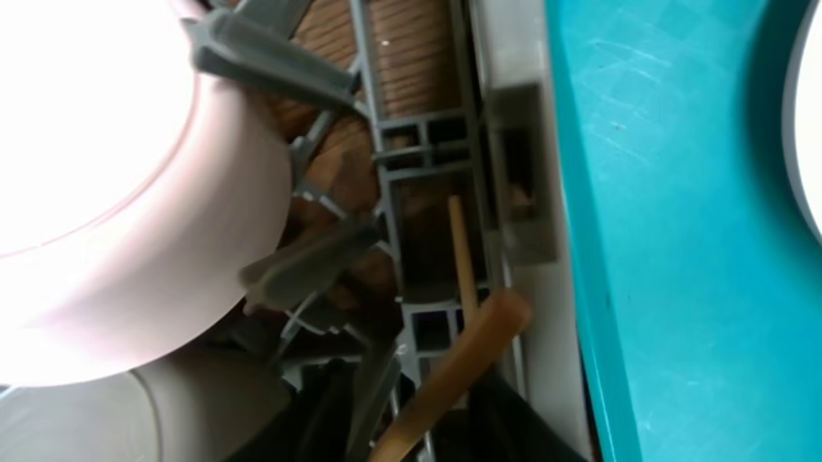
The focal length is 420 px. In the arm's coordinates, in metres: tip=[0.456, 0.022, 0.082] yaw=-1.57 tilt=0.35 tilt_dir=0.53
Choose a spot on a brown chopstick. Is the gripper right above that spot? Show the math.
Brown chopstick: at (464, 263)
Where the gripper would land: (442, 293)
Offset right in the image ≈ 0.008 m
Offset up in the image ≈ 0.013 m
Image right, in the arm's axes = (cos(yaw), sin(yaw)) = (cos(-1.57), sin(-1.57)) = (0.001, -1.000)
Image up, in the arm's axes = (-sin(yaw), cos(yaw)) = (1.000, 0.001)
Move = offset right × image right + offset up × image up = 0.008 × (0.001, -1.000) + 0.013 × (1.000, 0.001) = (0.013, -0.008) m
New position = tip + move = (0.456, 0.022) + (0.013, -0.008) = (0.469, 0.014) m
Distance to move = √(0.013² + (-0.008)²) = 0.015 m
Lined up (within 0.02 m)? 0.015 < 0.02, so yes
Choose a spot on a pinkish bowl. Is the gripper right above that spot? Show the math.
Pinkish bowl: at (116, 180)
Where the gripper would land: (442, 293)
Offset right in the image ≈ -0.064 m
Offset up in the image ≈ 0.045 m
Image right, in the arm's axes = (cos(yaw), sin(yaw)) = (cos(-1.57), sin(-1.57)) = (0.001, -1.000)
Image up, in the arm's axes = (-sin(yaw), cos(yaw)) = (1.000, 0.001)
Move = offset right × image right + offset up × image up = -0.064 × (0.001, -1.000) + 0.045 × (1.000, 0.001) = (0.045, 0.064) m
New position = tip + move = (0.456, 0.022) + (0.045, 0.064) = (0.501, 0.086) m
Distance to move = √(0.045² + 0.064²) = 0.078 m
Lined up (within 0.02 m)? 0.078 ≥ 0.02, so no
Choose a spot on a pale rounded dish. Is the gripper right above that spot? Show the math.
Pale rounded dish: at (116, 417)
Where the gripper would land: (442, 293)
Offset right in the image ≈ -0.082 m
Offset up in the image ≈ -0.021 m
Image right, in the arm's axes = (cos(yaw), sin(yaw)) = (cos(-1.57), sin(-1.57)) = (0.001, -1.000)
Image up, in the arm's axes = (-sin(yaw), cos(yaw)) = (1.000, 0.001)
Move = offset right × image right + offset up × image up = -0.082 × (0.001, -1.000) + (-0.021) × (1.000, 0.001) = (-0.021, 0.082) m
New position = tip + move = (0.456, 0.022) + (-0.021, 0.082) = (0.435, 0.104) m
Distance to move = √((-0.021)² + 0.082²) = 0.085 m
Lined up (within 0.02 m)? 0.085 ≥ 0.02, so no
